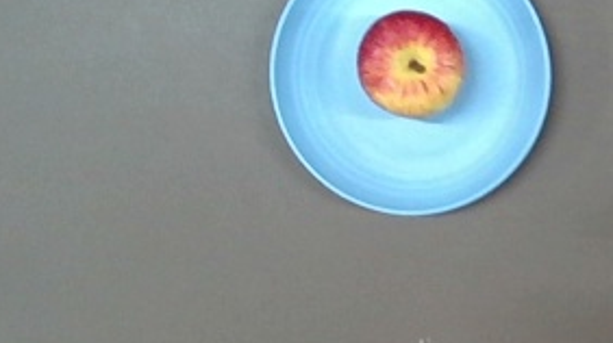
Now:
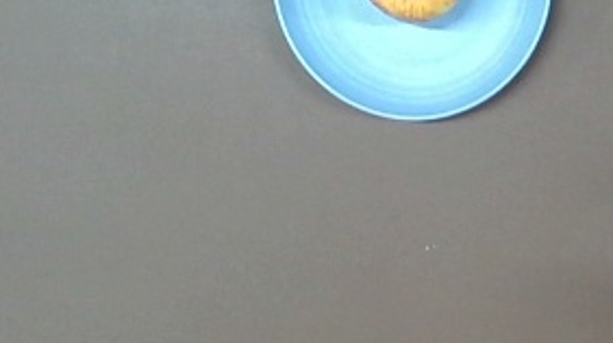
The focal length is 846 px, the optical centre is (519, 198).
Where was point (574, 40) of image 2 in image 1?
[572, 134]
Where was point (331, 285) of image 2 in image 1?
out of view
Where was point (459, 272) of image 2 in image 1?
out of view
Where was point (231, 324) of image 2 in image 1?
out of view
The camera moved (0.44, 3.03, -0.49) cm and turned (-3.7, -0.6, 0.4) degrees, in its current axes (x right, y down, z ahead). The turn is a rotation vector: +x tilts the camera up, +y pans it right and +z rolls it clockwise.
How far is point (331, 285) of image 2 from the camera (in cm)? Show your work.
Same point in image 1: out of view, so can't triangulate
Depth: about 66.2 cm
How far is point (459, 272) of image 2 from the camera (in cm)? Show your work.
Same point in image 1: out of view, so can't triangulate
Depth: about 66.0 cm
